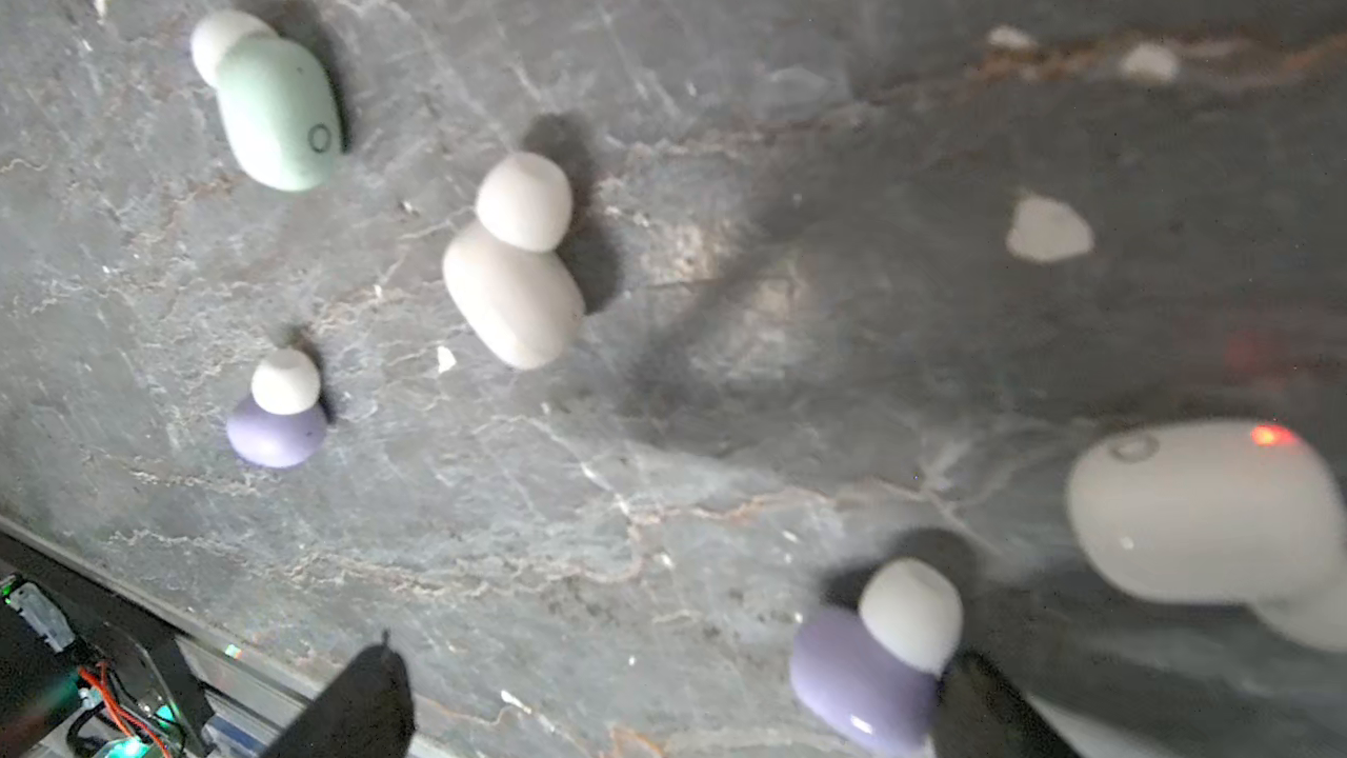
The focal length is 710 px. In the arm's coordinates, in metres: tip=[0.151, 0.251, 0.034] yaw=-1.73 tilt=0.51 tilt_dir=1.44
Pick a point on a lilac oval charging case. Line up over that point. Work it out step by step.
Lilac oval charging case: at (876, 696)
Going straight down, the gripper lands at: (739, 553)
Offset right in the picture ≈ 0.025 m
Offset up in the picture ≈ -0.003 m
Picture right, in the arm's axes = (cos(yaw), sin(yaw)) = (cos(-1.73), sin(-1.73)) = (-0.159, -0.987)
Picture up, in the arm's axes = (-sin(yaw), cos(yaw)) = (0.987, -0.159)
Move = offset right × picture right + offset up × picture up = 0.025 × (-0.159, -0.987) + (-0.003) × (0.987, -0.159) = (-0.007, -0.024) m
New position = tip + move = (0.151, 0.251) + (-0.007, -0.024) = (0.144, 0.227) m
Length of the move = √((-0.007)² + (-0.024)²) = 0.025 m
Lined up already (within 0.02 m)? 0.025 ≥ 0.02, so no
